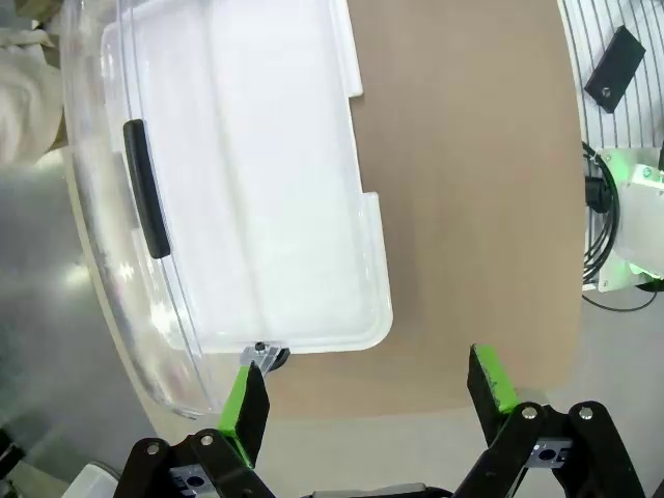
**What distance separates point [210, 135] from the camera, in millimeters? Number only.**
397

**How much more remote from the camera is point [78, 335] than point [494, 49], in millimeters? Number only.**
1317

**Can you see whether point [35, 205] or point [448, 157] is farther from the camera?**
point [35, 205]

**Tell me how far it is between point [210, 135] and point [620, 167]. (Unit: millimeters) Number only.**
594

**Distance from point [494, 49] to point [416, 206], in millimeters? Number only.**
197

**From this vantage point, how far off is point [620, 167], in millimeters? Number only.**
455

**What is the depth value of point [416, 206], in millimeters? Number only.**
399

